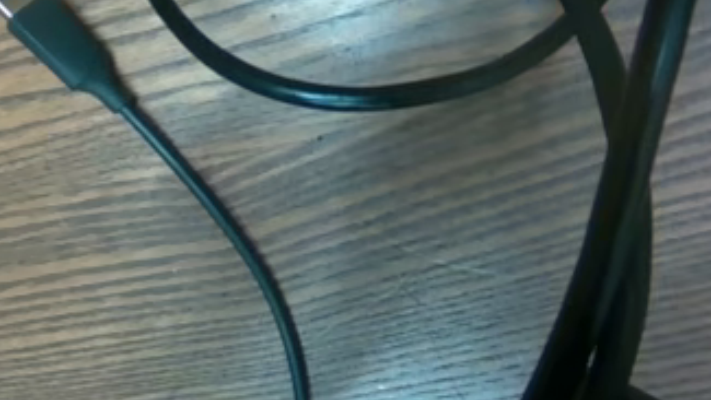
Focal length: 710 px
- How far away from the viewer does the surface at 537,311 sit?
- around 0.190 metres
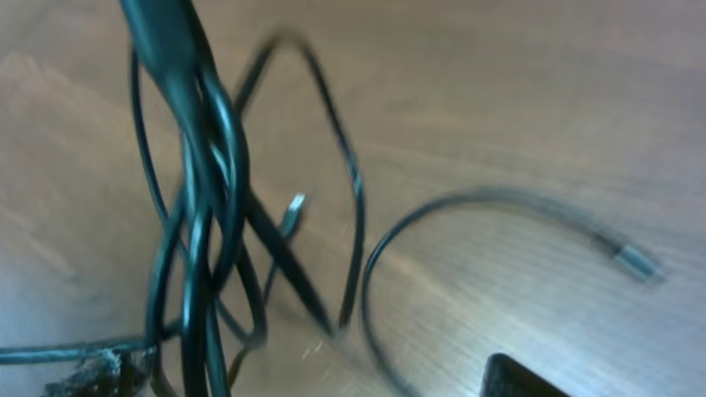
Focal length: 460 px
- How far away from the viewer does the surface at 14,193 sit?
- around 0.500 metres
